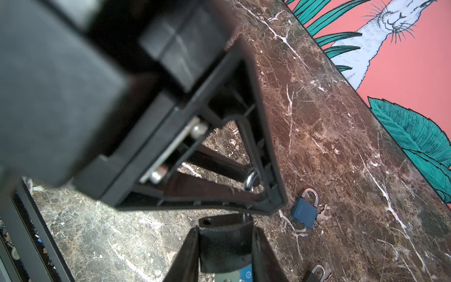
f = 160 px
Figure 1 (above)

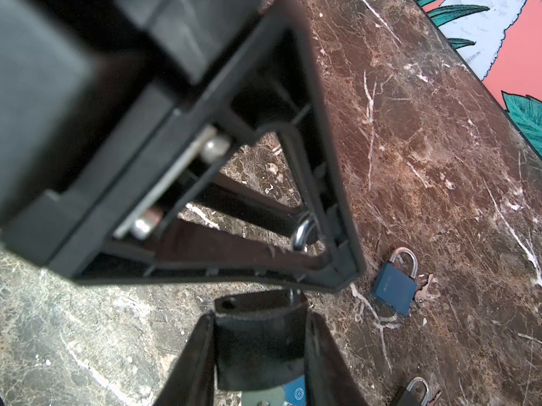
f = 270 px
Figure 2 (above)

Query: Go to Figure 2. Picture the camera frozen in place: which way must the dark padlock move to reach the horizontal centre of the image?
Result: left
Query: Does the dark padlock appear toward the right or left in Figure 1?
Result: right
